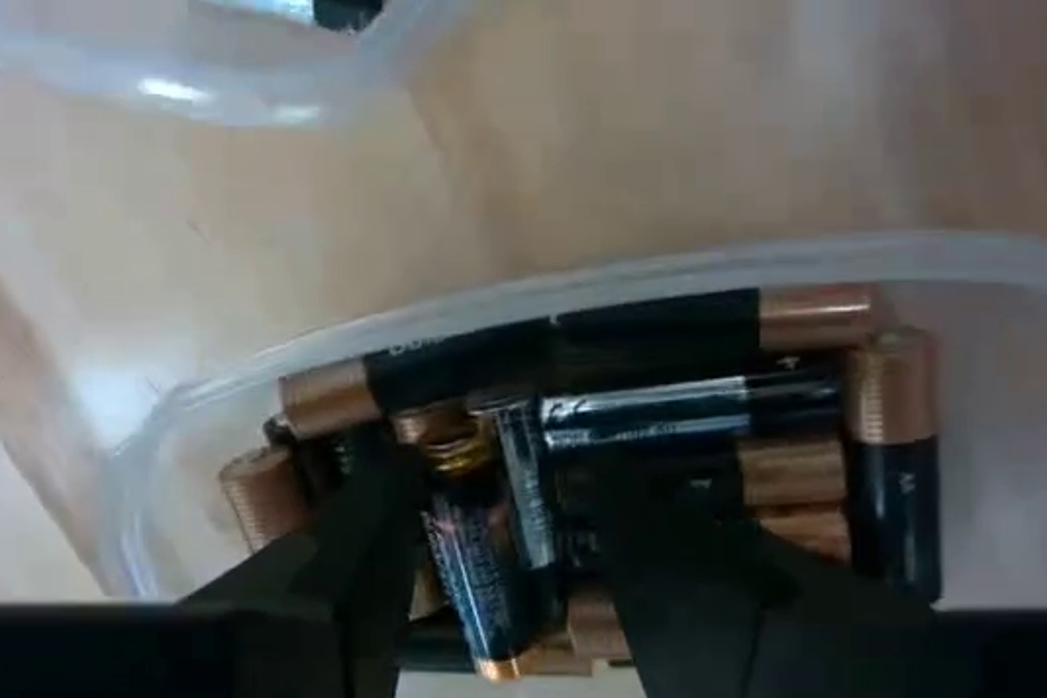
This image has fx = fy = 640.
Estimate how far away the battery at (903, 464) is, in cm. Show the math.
Real span ≈ 1.2 cm
Endpoints: (848, 465), (938, 464)
Span in the image = sqrt((938 - 848)^2 + (465 - 464)^2) = 90 px
Distance = focal length * real span / span in the image = 640 * 1.2 / 90 = 8.5 cm
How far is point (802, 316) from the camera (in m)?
0.09
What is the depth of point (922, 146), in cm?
8.8
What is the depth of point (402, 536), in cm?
8.4
